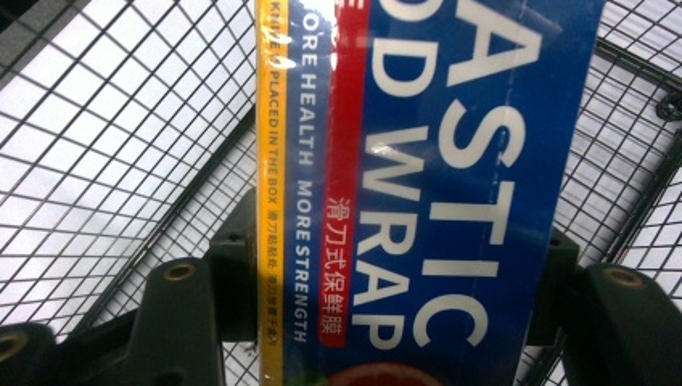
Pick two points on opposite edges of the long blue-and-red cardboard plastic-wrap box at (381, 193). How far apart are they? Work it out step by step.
True size ≈ 4.8 cm
Opposite edges: (258, 193), (558, 193)
Size in pixels = 558 - 258 = 300 px
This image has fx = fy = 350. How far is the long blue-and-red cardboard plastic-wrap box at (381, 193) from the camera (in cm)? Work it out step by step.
Distance = focal length * true size / size in pixels = 350 * 4.8 / 300 = 5.6 cm
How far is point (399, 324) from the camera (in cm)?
6.0
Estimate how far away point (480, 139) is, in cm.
5.2
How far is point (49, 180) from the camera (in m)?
0.210
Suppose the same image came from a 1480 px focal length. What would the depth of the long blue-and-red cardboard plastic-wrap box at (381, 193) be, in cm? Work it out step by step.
Distance = focal length * true size / size in pixels = 1480 * 4.8 / 300 = 23.7 cm
